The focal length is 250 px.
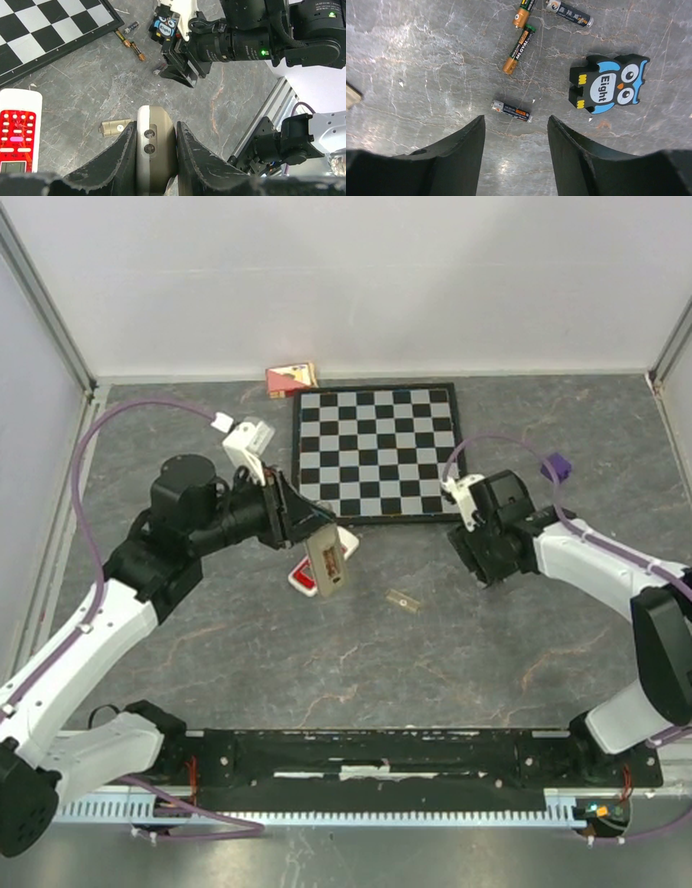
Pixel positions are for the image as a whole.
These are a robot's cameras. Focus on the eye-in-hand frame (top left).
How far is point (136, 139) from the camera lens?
120 mm

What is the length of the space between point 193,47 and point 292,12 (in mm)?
133

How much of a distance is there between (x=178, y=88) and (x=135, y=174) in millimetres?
408

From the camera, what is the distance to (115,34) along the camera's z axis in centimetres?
46.0

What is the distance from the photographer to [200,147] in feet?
0.341

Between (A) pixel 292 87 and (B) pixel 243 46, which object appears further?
(A) pixel 292 87

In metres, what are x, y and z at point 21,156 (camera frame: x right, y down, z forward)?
(-0.188, 0.073, 0.299)

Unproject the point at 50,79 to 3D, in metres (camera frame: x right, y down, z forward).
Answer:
(-0.184, -0.028, 0.364)

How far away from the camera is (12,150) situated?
0.962 feet

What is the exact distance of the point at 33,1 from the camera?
0.361 meters

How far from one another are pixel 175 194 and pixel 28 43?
33.5 centimetres

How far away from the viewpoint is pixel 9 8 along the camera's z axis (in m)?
0.337

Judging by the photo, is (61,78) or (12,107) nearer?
(12,107)

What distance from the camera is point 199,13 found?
0.366 m

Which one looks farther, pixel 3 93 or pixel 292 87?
pixel 292 87

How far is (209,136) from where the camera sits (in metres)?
0.525

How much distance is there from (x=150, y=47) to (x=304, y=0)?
0.284 m
